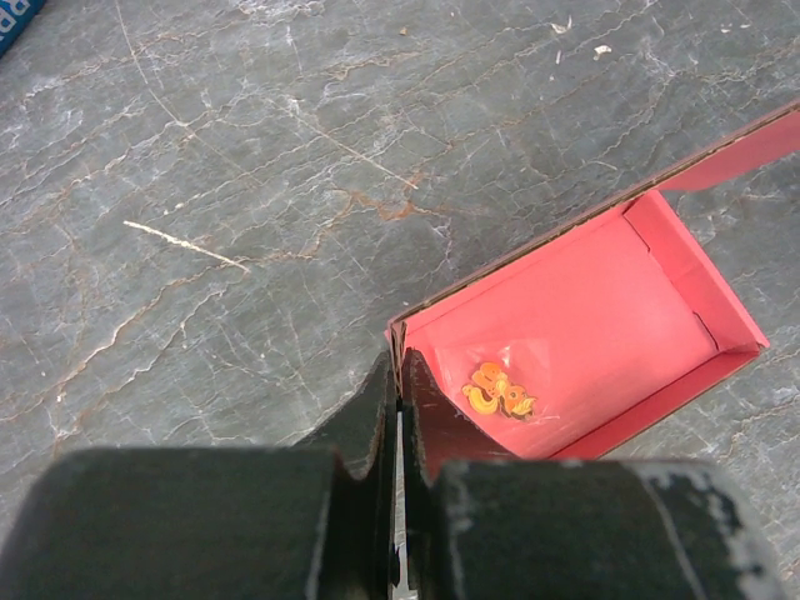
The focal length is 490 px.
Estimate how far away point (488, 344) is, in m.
0.21
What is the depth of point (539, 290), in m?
0.22
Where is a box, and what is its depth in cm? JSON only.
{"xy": [609, 318], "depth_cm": 21.4}
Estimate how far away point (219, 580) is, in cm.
2.9
